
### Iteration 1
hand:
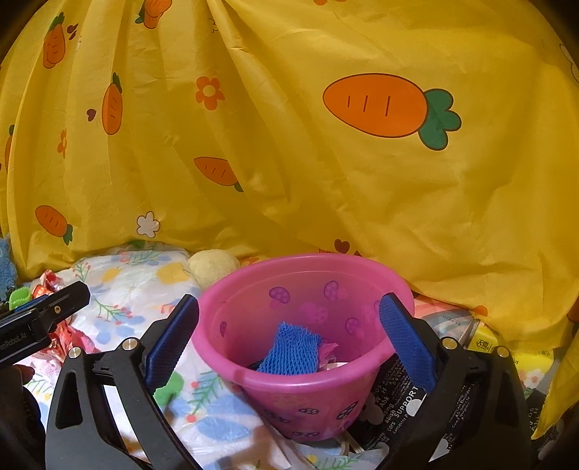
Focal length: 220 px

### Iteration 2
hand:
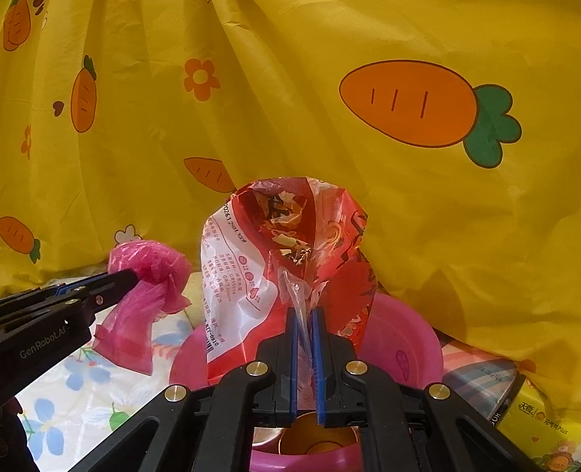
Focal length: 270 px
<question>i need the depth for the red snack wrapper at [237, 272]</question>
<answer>14.9 cm.</answer>
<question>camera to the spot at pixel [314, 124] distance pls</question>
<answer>30.7 cm.</answer>
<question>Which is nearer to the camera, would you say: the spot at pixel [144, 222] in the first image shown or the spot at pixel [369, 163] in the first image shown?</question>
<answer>The spot at pixel [369, 163] in the first image shown.</answer>
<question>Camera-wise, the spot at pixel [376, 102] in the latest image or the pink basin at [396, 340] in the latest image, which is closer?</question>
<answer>The spot at pixel [376, 102] in the latest image.</answer>
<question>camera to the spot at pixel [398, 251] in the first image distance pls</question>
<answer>29.6 cm.</answer>
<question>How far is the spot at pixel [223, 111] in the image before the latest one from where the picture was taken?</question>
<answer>42.0 cm.</answer>
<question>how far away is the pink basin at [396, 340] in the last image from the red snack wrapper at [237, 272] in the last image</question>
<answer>19.4 cm.</answer>
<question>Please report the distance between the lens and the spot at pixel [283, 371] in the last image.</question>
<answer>7.7 cm.</answer>
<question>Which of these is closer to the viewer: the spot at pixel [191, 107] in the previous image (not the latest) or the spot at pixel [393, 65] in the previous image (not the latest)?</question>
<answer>The spot at pixel [393, 65] in the previous image (not the latest).</answer>
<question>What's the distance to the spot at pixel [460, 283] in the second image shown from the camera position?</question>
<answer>23.0 cm.</answer>
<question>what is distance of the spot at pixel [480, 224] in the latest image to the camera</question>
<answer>18.6 cm.</answer>
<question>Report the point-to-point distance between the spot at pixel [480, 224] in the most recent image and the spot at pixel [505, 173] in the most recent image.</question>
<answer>5.3 cm.</answer>
